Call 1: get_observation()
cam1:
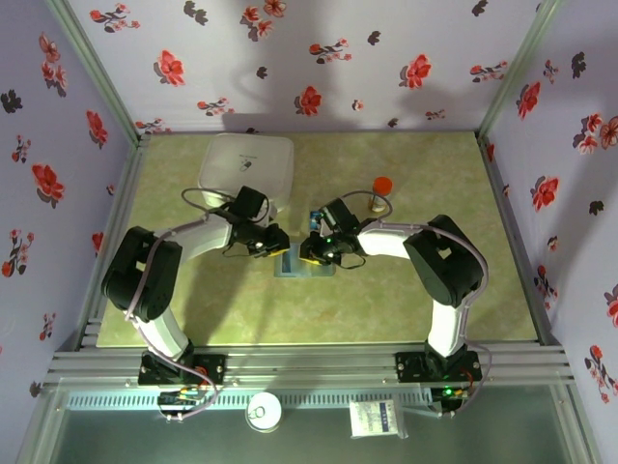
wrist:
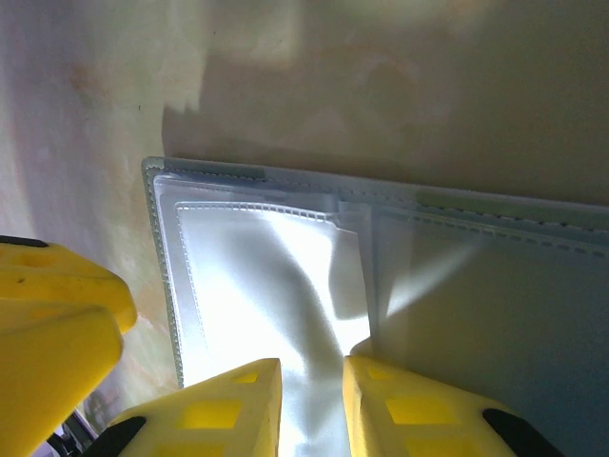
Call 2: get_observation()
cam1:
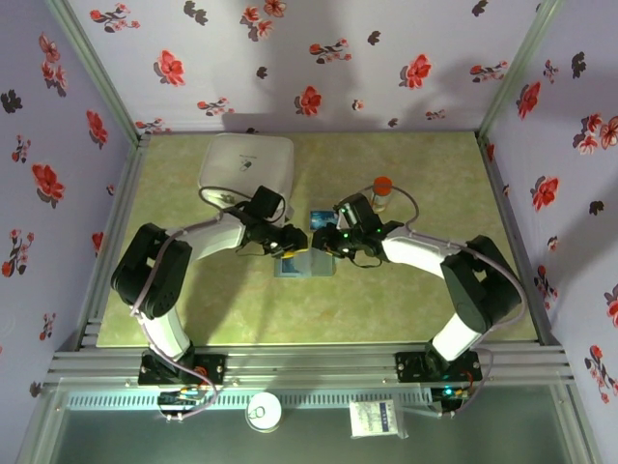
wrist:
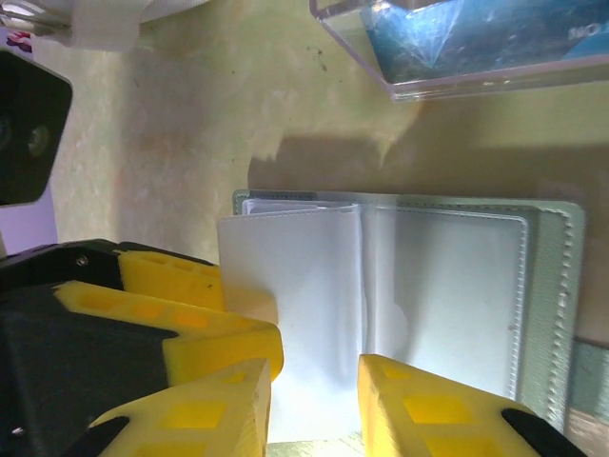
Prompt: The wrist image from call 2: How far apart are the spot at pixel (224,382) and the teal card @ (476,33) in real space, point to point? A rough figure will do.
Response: About 11 centimeters.

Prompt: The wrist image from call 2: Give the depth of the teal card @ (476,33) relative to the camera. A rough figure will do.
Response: About 10 centimeters from the camera.

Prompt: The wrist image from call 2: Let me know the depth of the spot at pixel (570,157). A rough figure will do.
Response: About 10 centimeters.

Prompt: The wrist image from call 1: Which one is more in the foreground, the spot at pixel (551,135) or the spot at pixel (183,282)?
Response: Pretty sure it's the spot at pixel (551,135).

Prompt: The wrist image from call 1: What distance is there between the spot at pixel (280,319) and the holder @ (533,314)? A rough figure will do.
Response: My estimate is 6 centimeters.

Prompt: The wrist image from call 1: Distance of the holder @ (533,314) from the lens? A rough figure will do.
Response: Approximately 6 centimeters.

